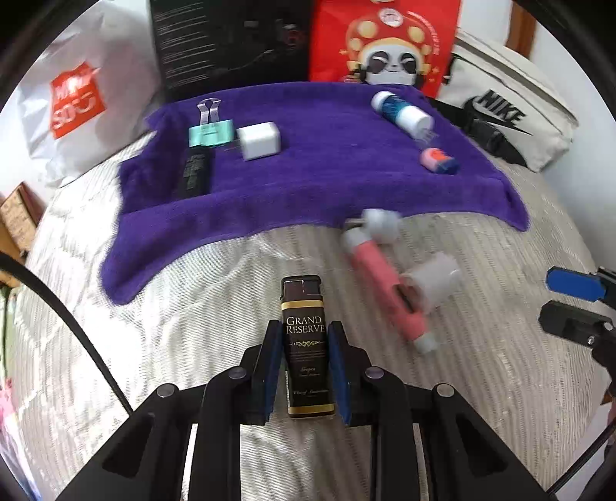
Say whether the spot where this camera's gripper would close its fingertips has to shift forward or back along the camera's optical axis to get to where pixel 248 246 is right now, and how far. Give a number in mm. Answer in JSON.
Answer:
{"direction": "forward", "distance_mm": 23}

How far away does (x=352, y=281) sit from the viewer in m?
0.14

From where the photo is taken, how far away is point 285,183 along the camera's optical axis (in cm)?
13.2

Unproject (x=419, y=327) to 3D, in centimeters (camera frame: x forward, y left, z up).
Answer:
(11.7, -6.4, -3.3)

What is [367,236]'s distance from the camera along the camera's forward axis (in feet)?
0.46

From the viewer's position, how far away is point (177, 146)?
0.635 feet

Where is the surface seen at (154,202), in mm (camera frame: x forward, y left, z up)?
(144, 110, 48)

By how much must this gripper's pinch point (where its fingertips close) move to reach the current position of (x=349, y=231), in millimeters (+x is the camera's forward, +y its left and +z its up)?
(15, -29, 58)

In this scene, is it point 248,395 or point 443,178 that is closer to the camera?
point 248,395

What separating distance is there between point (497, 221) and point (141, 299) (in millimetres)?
320

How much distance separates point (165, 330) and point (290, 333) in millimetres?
79

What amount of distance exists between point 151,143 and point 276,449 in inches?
9.93

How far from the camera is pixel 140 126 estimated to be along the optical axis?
226 millimetres

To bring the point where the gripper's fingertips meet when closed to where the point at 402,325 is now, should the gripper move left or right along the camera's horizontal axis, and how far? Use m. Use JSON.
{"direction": "right", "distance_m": 0.055}

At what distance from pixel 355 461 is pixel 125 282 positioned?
7.00 inches

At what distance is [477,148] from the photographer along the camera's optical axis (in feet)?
0.60

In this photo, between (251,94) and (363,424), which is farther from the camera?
(251,94)

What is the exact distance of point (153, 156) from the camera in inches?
6.13

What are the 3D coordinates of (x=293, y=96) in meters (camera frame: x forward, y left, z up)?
(0.239, 0.014, 0.213)

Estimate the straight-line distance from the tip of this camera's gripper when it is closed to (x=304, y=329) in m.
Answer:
0.01

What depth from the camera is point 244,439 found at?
0.10 meters

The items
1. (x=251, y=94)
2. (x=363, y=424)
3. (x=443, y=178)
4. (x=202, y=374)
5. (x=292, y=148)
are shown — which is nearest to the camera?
(x=363, y=424)

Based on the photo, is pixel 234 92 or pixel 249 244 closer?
pixel 249 244

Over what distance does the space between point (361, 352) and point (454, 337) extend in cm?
8.1

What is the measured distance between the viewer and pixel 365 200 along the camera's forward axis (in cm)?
14.5

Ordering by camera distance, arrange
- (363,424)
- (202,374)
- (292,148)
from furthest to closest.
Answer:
(292,148) > (202,374) > (363,424)

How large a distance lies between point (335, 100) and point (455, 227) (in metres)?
0.22
